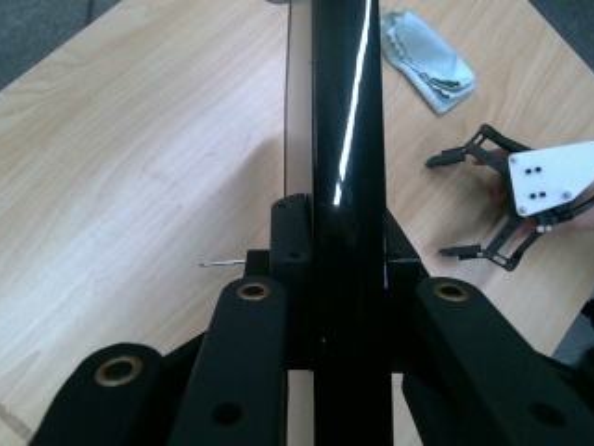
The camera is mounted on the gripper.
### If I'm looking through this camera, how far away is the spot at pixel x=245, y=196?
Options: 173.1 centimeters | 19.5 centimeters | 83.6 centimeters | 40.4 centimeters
40.4 centimeters

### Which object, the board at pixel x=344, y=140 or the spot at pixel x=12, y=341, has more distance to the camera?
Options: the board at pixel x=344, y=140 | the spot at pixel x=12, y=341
the spot at pixel x=12, y=341

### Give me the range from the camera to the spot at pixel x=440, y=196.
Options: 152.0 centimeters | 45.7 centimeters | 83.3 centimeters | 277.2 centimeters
45.7 centimeters

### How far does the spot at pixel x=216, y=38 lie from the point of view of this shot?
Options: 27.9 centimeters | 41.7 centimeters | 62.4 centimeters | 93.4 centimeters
41.7 centimeters

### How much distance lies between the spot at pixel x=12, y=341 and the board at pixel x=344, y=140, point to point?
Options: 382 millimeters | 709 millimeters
382 millimeters

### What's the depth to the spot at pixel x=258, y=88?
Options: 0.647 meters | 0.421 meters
0.421 meters

